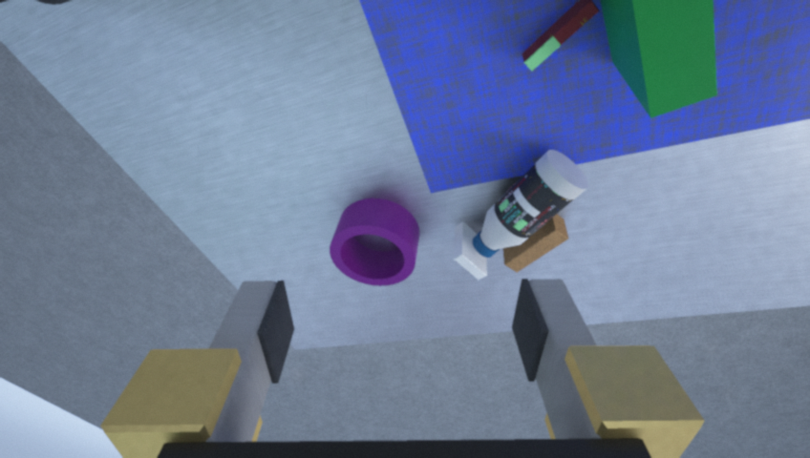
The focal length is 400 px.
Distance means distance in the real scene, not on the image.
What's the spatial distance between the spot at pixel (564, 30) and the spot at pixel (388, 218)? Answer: 24 centimeters
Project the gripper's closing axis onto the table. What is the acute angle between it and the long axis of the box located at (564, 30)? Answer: 50 degrees
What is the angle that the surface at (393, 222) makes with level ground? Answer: 90 degrees
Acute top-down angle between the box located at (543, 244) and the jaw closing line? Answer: 55 degrees
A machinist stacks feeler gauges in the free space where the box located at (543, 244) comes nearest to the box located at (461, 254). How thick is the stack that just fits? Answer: 2 centimeters
